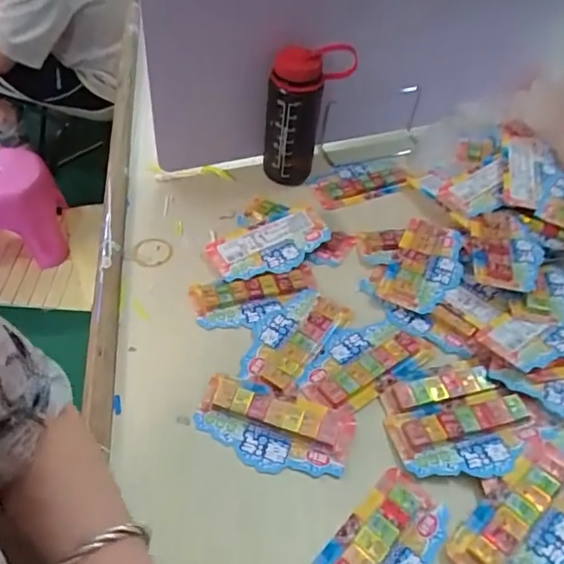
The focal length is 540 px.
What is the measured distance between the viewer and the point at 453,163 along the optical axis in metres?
0.78

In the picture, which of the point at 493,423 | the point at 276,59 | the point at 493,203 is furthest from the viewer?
the point at 493,203

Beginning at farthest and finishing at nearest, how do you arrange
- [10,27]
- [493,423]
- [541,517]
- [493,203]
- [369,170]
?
[10,27], [369,170], [493,203], [493,423], [541,517]

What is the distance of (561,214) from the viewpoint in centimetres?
66.7

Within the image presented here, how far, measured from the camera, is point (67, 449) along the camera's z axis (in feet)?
1.06

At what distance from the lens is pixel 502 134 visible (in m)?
0.78

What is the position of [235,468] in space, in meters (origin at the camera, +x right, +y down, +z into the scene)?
(-0.045, 0.180, 0.513)

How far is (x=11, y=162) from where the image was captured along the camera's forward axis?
137.3 cm

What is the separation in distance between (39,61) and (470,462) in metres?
1.55

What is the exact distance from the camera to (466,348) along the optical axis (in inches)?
22.54

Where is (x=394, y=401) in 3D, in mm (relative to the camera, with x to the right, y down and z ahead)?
(109, 117, 527)

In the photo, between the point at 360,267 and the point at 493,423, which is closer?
the point at 493,423

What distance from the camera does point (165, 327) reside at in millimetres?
571

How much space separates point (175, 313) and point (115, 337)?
0.07m

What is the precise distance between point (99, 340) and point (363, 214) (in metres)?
0.37

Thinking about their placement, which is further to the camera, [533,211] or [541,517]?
[533,211]

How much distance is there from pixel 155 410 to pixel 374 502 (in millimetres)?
216

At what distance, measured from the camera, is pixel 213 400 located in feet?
1.69

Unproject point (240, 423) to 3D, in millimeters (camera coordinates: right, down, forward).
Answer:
(-40, 133, 500)

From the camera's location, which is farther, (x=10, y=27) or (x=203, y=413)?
(x=10, y=27)

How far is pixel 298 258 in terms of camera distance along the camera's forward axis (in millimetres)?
639

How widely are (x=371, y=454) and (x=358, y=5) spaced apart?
39.2cm

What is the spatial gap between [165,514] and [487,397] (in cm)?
34.0
